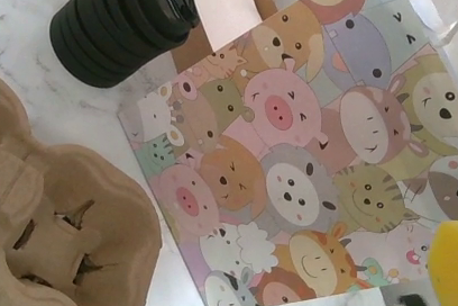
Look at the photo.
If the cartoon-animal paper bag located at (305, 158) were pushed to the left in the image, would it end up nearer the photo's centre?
Yes
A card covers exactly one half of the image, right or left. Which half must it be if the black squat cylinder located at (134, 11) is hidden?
Left
